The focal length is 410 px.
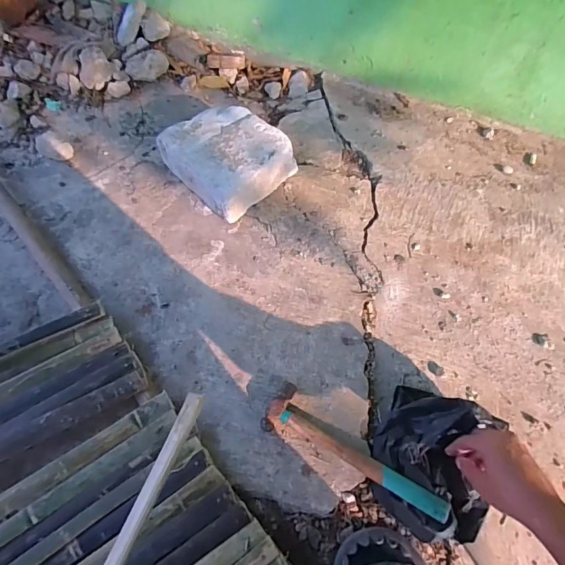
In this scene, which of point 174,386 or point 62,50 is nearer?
point 174,386

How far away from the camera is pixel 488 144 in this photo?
2.942 ft

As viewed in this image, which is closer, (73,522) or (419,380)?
(73,522)

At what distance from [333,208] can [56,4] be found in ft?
3.378

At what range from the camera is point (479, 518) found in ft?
1.876

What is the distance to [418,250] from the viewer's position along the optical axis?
792 millimetres

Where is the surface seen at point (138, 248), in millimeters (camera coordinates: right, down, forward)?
(-285, -67, 817)

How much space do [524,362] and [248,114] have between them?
69.5 cm

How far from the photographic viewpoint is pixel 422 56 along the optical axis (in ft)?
2.885

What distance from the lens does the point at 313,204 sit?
850mm

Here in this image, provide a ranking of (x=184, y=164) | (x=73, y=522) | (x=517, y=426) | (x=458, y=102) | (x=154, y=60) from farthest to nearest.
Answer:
(x=154, y=60), (x=458, y=102), (x=184, y=164), (x=517, y=426), (x=73, y=522)

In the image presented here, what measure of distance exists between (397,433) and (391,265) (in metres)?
0.304

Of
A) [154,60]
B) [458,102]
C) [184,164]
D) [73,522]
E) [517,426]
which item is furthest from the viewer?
[154,60]

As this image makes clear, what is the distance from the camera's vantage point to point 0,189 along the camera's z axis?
2.809 feet

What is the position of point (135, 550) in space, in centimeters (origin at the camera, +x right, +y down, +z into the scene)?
(-19.0, 34.7, 53.3)

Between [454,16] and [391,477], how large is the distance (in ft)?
2.730

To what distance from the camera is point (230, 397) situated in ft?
2.190

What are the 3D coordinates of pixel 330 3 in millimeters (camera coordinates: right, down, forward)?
(103, -602, 888)

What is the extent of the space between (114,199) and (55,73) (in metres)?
0.450

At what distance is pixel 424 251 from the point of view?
2.594ft

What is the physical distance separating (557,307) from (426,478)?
1.335 ft

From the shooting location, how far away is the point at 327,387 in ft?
2.200

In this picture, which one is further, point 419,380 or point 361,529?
point 419,380
